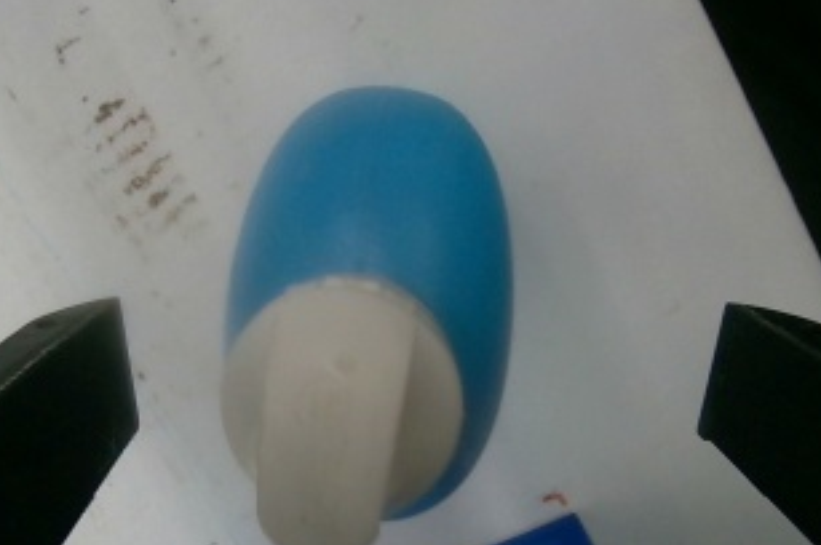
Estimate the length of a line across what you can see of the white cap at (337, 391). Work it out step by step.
True span ≈ 3.2 cm
Endpoints: (296, 284), (387, 518)
Apparent span = √((387 − 296)² + (518 − 284)²) = 251 px
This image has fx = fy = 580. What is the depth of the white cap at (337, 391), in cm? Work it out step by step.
Depth = focal length × true span / apparent span = 580 × 3.2 / 251 = 7.4 cm
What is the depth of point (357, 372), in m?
0.070
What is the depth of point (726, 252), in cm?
24.3
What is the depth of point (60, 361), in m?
0.074
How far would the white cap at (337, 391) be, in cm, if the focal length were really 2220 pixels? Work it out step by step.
Depth = focal length × true span / apparent span = 2220 × 3.2 / 251 = 28.3 cm
